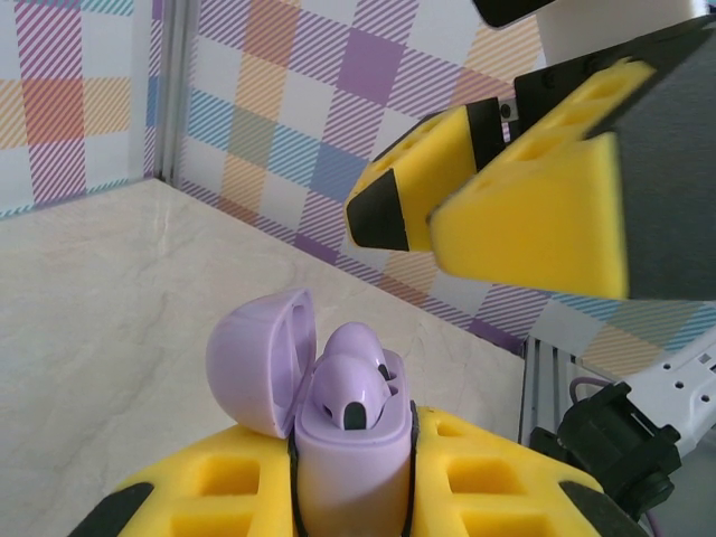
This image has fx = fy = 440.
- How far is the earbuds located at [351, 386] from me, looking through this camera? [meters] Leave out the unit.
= 0.071
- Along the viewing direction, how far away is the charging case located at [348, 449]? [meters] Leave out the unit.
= 0.065
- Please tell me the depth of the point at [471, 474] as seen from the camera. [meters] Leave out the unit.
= 0.068
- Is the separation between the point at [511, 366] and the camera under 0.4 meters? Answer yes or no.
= no
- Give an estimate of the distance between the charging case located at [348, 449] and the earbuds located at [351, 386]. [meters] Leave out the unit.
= 0.010
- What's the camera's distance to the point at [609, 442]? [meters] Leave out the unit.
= 0.361
